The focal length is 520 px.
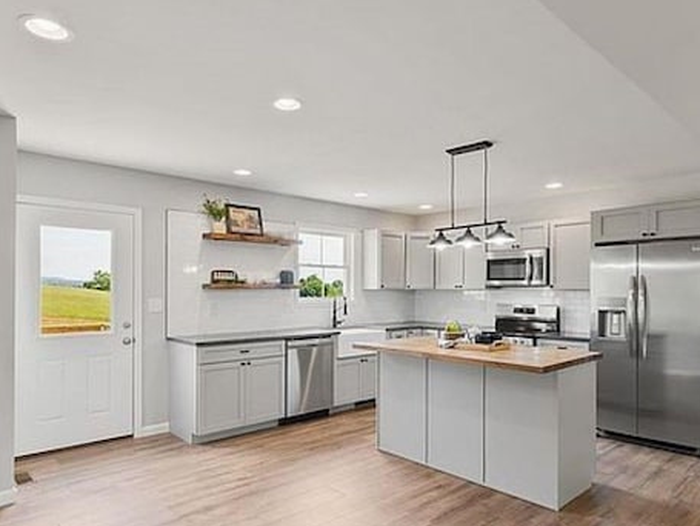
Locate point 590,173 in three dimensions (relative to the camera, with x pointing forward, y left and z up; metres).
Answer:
(4.83, -2.21, 0.82)

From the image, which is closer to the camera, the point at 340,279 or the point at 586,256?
the point at 586,256

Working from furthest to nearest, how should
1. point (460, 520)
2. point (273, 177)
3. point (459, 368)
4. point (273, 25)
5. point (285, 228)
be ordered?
1. point (285, 228)
2. point (273, 177)
3. point (459, 368)
4. point (460, 520)
5. point (273, 25)

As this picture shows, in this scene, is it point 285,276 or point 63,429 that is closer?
point 63,429

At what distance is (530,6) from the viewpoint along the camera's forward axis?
2.02 metres

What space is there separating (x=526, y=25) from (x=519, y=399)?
2.28 m

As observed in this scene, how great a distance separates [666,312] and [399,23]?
3676 mm

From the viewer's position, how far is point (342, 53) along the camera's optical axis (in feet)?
7.98

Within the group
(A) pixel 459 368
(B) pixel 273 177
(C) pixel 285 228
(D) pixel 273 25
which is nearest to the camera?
(D) pixel 273 25

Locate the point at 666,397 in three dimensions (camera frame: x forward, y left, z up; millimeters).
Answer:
(4410, -2721, -1161)

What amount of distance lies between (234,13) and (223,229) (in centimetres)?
336

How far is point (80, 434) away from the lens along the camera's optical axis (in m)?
4.33

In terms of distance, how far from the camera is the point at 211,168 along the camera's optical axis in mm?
4690

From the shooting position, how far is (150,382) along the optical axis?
4.76 m

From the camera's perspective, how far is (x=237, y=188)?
18.2ft

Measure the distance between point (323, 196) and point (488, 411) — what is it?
3.31 meters

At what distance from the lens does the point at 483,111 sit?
10.5 ft

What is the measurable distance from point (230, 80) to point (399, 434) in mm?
2964

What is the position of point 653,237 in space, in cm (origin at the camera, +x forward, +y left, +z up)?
(460, -267, 22)

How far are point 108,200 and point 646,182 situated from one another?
5.13 meters

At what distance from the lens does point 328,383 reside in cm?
550

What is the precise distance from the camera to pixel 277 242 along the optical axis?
18.3 feet

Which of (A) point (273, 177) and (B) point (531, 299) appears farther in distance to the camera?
(B) point (531, 299)
